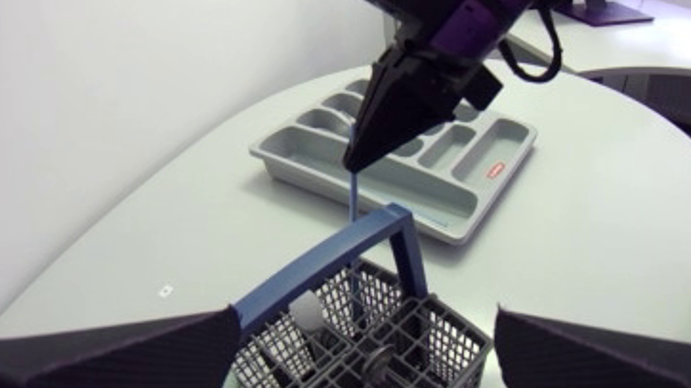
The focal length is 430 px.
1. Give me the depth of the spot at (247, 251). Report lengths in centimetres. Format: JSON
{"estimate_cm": 55.8}
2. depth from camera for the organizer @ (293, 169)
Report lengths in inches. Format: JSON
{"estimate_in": 23.8}
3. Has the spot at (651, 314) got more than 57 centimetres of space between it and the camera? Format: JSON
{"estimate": false}
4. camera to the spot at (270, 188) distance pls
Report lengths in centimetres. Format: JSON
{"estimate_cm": 66.6}
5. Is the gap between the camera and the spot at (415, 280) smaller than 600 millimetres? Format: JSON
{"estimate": true}
